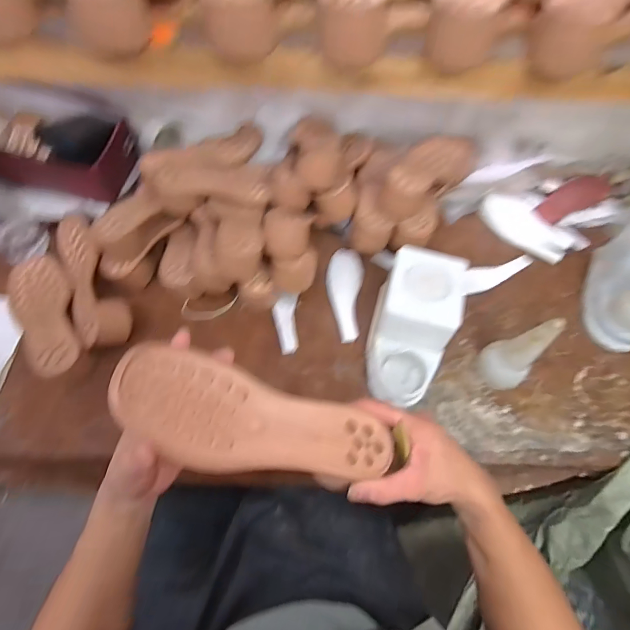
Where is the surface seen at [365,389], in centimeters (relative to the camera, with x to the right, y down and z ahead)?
(7.5, 11.0, 58.7)

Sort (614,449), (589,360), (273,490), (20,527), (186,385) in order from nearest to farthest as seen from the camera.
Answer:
1. (186,385)
2. (614,449)
3. (589,360)
4. (273,490)
5. (20,527)

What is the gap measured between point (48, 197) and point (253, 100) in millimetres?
425

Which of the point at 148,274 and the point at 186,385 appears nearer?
the point at 186,385

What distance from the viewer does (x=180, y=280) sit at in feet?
2.069

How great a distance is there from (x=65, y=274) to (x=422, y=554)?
938mm

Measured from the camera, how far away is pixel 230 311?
0.642 meters

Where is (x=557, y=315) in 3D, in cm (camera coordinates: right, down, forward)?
(40.5, 0.0, 66.0)

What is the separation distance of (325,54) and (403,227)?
0.283 meters

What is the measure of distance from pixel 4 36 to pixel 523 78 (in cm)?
54.9

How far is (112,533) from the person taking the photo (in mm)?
360

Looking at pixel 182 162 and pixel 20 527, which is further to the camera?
pixel 20 527

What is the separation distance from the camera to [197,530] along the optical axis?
0.676 metres

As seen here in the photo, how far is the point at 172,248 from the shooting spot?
2.128ft

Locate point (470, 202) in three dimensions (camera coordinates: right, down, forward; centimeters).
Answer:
(29.6, -21.4, 75.4)

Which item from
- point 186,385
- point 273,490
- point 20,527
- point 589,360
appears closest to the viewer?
point 186,385

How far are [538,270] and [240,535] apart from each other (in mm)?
674

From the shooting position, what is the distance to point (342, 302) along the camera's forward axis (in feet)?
2.115

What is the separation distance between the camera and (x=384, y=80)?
41.9 centimetres

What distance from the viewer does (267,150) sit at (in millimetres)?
765

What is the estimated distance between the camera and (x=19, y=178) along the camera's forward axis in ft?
2.276

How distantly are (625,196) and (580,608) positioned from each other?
0.771 metres
